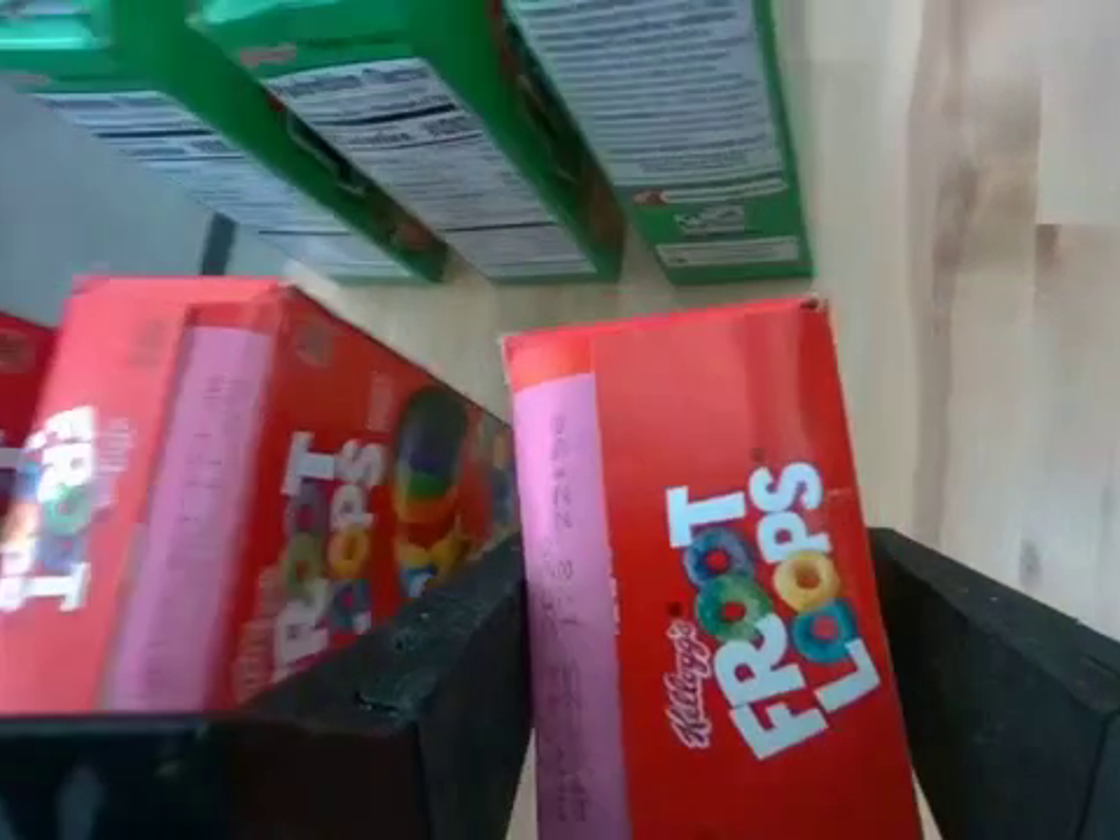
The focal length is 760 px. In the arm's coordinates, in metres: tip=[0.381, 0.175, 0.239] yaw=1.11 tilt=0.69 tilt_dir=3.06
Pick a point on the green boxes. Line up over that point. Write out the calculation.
Green boxes: at (472, 117)
Going straight down, the gripper lands at: (708, 558)
Gap right in the picture ≈ -0.046 m
Gap up in the picture ≈ 0.089 m
Picture right, in the arm's axes = (cos(yaw), sin(yaw)) = (cos(1.11), sin(1.11)) = (0.445, 0.896)
Picture up, in the arm's axes = (-sin(yaw), cos(yaw)) = (-0.896, 0.445)
Move = gap right × picture right + gap up × picture up = -0.046 × (0.445, 0.896) + 0.089 × (-0.896, 0.445) = (-0.100, -0.002) m
Goal = tip + move = (0.381, 0.175) + (-0.100, -0.002) = (0.281, 0.173) m
Distance to move = √((-0.100)² + (-0.002)²) = 0.100 m
Lined up before the move (within 0.02 m)? 0.100 ≥ 0.02, so no
